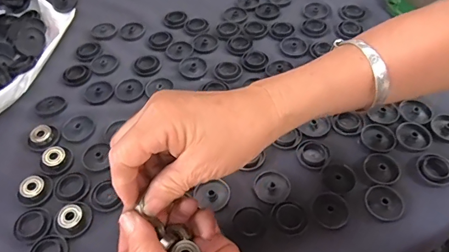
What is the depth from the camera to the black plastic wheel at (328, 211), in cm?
35.4
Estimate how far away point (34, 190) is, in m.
0.37
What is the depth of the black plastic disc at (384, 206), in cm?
36.3
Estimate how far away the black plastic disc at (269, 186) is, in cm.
37.1
